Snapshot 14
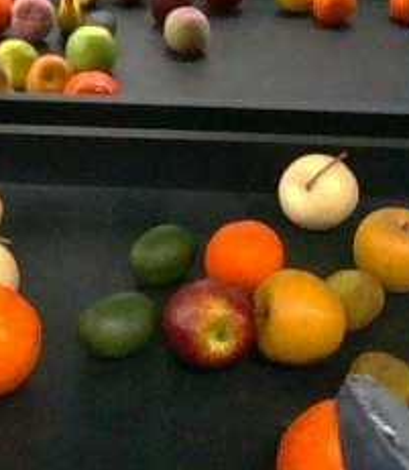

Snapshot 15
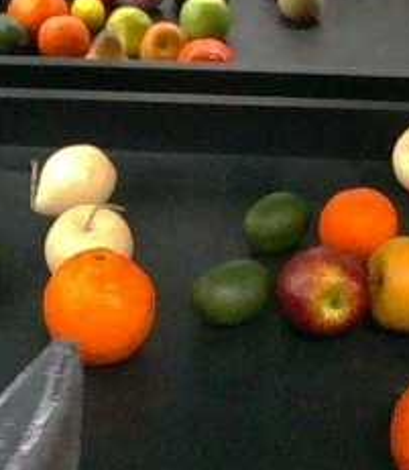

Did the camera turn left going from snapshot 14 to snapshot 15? yes
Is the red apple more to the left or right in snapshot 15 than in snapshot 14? right
